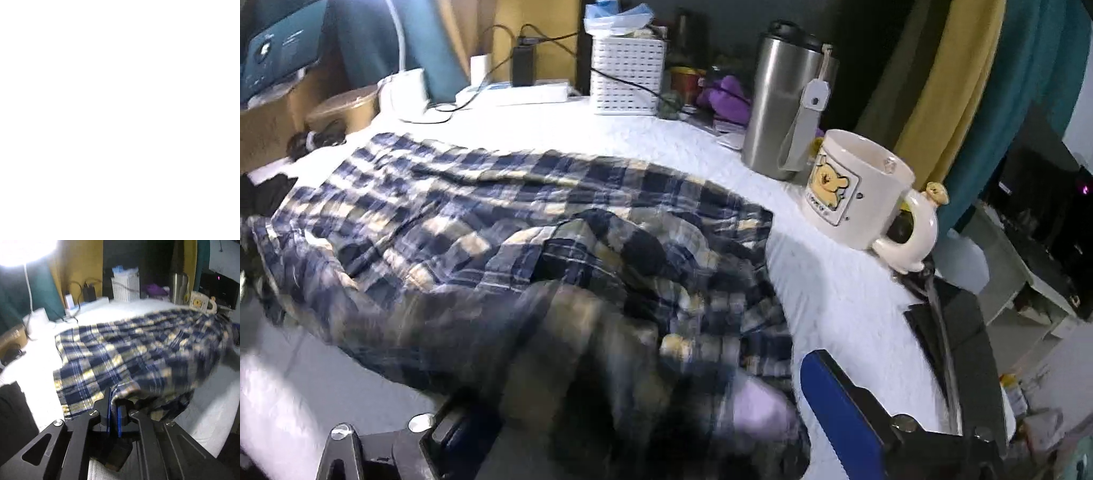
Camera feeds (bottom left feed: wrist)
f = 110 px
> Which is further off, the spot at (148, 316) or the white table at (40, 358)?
spot at (148, 316)
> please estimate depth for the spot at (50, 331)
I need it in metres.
0.298
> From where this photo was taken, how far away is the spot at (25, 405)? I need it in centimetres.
12.3
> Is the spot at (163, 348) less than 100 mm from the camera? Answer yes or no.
No.
